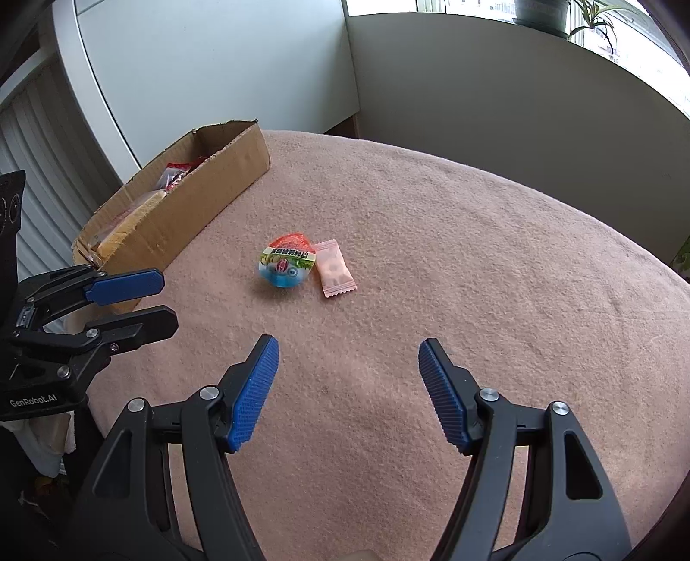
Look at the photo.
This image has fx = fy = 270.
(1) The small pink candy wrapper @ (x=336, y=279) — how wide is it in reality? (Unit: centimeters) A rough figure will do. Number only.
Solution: 2
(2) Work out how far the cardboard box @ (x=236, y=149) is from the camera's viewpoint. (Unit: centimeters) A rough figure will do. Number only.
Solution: 24
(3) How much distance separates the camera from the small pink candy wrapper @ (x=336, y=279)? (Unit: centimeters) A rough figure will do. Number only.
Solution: 18
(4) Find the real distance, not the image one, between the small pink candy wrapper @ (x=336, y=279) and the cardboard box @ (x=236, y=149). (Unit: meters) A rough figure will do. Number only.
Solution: 0.18
